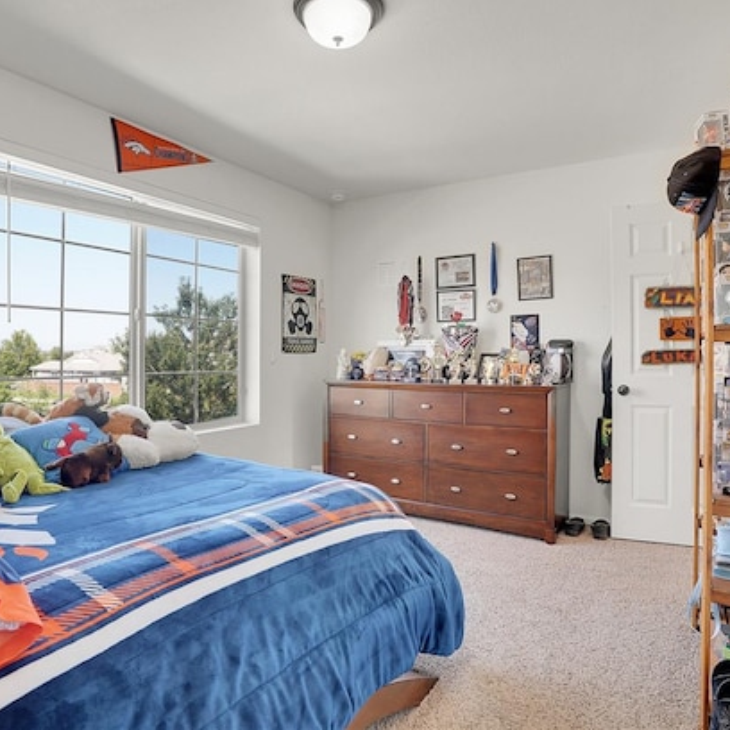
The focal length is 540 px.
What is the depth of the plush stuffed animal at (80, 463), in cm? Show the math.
Endpoints: (47, 475), (120, 447)
Real size ≈ 29.0 cm
Size in pixels = sqrt((120 - 47)^2 + (475 - 447)^2) = 78 px
Distance = focal length * real size / size in pixels = 540 * 29.0 / 78 = 200.8 cm
